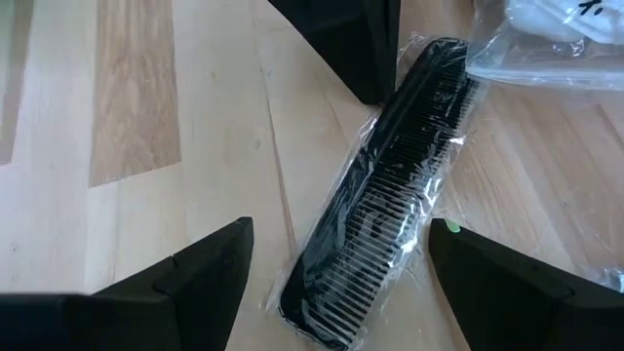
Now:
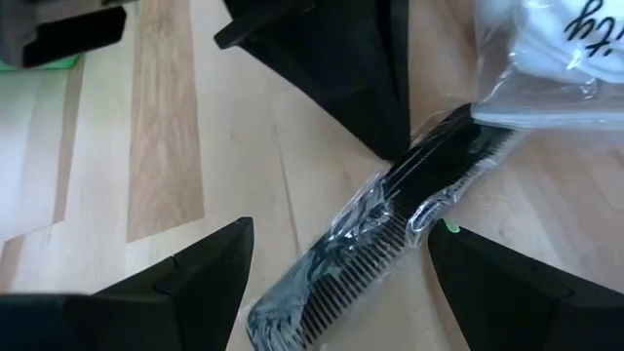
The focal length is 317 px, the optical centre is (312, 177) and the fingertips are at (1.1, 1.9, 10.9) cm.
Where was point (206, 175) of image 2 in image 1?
[183, 117]
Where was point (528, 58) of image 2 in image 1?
[523, 12]
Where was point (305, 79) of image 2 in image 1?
[292, 8]
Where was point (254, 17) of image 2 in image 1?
out of view
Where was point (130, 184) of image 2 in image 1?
[94, 124]
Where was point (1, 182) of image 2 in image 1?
out of view
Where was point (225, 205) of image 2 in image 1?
[204, 150]
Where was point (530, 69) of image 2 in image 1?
[524, 25]
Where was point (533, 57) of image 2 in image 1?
[528, 11]
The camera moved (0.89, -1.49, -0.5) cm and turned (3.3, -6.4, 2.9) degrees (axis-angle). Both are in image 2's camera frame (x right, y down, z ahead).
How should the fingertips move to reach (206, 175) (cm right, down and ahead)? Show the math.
In image 1: (183, 117)
Lens distortion: small
Corrected for the turn = (183, 117) rotated by (-3.3, 6.4, -2.9) degrees = (221, 143)
Disparity in y = 143 - 175 = -32 px
Pixels from centre = 143 - 177 = -34 px
Depth = (focal length * move down - pixels from centre * move ahead) / disparity = (317 * (-1.49) - (-34) * (-0.5)) / (-32) = (-472.33 - 17) / (-32) = -489.33 / (-32) = 15.3 cm
Right of the camera = (x - centre x) * depth / focal length = (206 - 312) * 15.3 / 317 = -5.1 cm
Down from the camera = (y - centre y) * depth / focal length = (175 - 177) * 15.3 / 317 = -0.1 cm
Offset = (right, down, depth) - fingertips = (-5.1, -0.1, 15.3) - (1.1, 1.9, 10.9) = (-6.2, -2.0, 4.4) cm
Between the fingers? no
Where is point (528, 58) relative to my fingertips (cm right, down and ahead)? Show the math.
In image 1: (523, 12)
Lens distortion: small
Corrected for the turn = (523, 12) rotated by (-3.3, 6.4, -2.9) degrees = (562, 10)
Disparity in y = 10 - 58 = -48 px
Pixels from centre = 10 - 177 = -167 px
Depth = (focal length * move down - pixels from centre * move ahead) / disparity = (317 * (-1.49) - (-167) * (-0.5)) / (-48) = (-472.33 - 83.5) / (-48) = -555.83 / (-48) = 11.6 cm
Right of the camera = (x - centre x) * depth / focal length = (528 - 312) * 11.6 / 317 = 7.9 cm
Down from the camera = (y - centre y) * depth / focal length = (58 - 177) * 11.6 / 317 = -4.4 cm
Offset = (right, down, depth) - fingertips = (7.9, -4.4, 11.6) - (1.1, 1.9, 10.9) = (6.8, -6.3, 0.7) cm
Between the fingers? no
